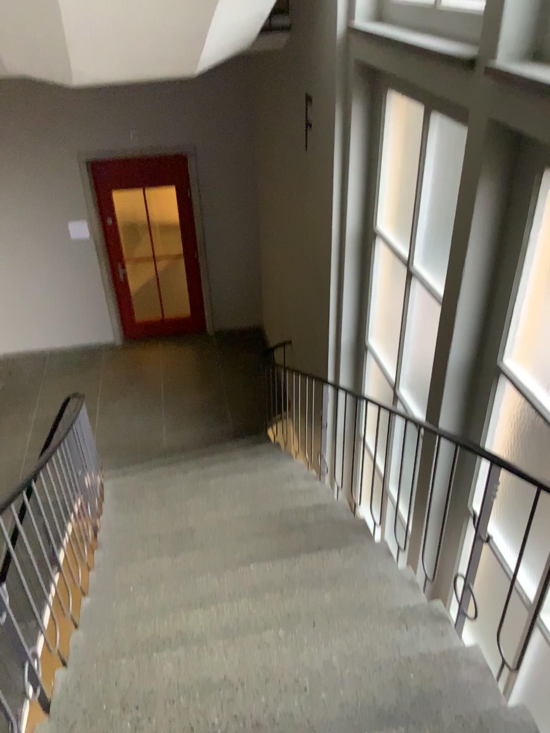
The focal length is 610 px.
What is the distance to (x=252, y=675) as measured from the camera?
2213 millimetres

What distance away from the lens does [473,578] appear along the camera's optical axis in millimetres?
2387

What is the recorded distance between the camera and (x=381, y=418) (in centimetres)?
325

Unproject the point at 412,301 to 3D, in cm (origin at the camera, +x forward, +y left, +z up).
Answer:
(352, -80, 34)

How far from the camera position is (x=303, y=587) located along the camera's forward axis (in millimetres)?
2908

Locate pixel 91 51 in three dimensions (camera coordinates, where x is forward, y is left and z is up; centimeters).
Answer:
(334, 100, 169)

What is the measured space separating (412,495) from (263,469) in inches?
78.5

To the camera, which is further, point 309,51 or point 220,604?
point 309,51

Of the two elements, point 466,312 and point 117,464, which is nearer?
point 466,312

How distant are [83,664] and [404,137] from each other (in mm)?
3025

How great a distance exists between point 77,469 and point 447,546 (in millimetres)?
2028

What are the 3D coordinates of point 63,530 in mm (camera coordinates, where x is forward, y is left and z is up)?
(2877, 997, -810)

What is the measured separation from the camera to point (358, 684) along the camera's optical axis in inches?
83.1

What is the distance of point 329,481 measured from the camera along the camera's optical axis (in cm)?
431

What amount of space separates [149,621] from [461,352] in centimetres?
185

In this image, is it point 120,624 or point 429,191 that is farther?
point 429,191

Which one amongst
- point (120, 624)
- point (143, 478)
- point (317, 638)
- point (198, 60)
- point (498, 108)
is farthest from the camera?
point (143, 478)

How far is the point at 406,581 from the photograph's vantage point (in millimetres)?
2893

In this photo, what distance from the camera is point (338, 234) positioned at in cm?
436

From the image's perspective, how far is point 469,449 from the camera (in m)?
2.63

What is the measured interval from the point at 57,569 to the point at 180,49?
2795mm

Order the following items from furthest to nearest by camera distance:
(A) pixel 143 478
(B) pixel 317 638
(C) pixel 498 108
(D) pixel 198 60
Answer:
1. (A) pixel 143 478
2. (D) pixel 198 60
3. (B) pixel 317 638
4. (C) pixel 498 108

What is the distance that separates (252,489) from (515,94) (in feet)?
10.4
